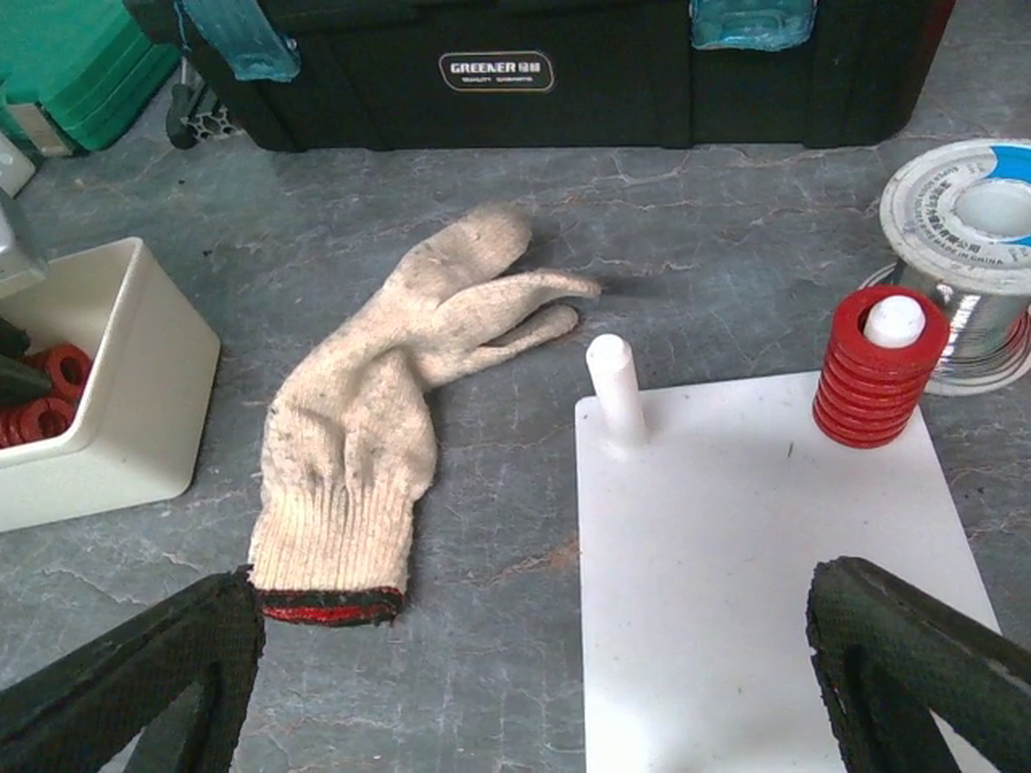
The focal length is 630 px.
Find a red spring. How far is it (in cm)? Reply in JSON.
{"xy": [872, 385], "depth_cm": 18.0}
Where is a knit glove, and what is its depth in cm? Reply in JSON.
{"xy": [348, 451], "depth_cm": 25.2}
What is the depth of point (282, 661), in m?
0.24
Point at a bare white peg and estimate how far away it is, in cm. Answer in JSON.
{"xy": [609, 358], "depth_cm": 18.4}
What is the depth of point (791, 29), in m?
0.24
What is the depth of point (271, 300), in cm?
34.7
